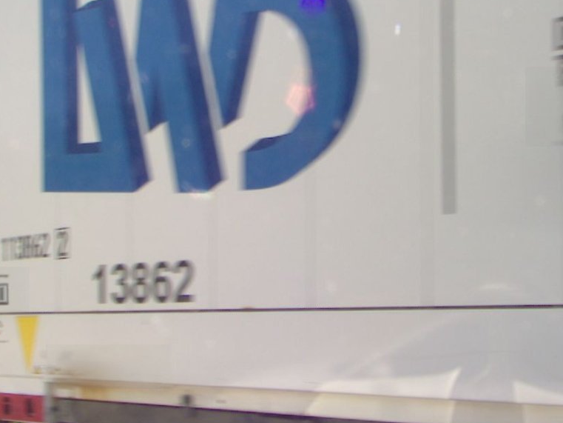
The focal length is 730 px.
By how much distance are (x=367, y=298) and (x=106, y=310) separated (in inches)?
44.2

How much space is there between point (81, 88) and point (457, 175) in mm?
1640

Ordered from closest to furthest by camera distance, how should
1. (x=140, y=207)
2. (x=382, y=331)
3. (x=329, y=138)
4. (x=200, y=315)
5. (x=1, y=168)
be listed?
(x=382, y=331), (x=329, y=138), (x=200, y=315), (x=140, y=207), (x=1, y=168)

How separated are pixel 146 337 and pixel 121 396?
0.85 ft

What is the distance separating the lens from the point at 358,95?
7.81ft

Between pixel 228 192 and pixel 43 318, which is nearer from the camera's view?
pixel 228 192

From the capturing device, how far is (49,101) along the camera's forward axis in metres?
3.14

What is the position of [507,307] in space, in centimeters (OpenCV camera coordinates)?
(64, 26, 206)

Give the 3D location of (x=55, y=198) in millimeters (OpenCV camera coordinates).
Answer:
(-958, -49, 3080)

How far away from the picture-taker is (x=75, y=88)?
3.07m

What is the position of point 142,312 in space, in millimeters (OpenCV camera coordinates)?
(-532, 371, 2735)

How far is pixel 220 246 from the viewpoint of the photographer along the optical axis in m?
2.62

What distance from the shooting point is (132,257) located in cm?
283

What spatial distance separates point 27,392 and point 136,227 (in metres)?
0.94

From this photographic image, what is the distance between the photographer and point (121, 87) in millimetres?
2922

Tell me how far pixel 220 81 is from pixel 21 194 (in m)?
1.12

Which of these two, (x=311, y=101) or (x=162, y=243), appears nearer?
(x=311, y=101)

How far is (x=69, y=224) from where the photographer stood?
9.92 feet

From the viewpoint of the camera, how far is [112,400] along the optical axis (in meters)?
2.80

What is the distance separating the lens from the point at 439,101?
7.40ft

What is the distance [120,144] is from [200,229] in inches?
20.7

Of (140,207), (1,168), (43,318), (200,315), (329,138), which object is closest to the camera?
(329,138)
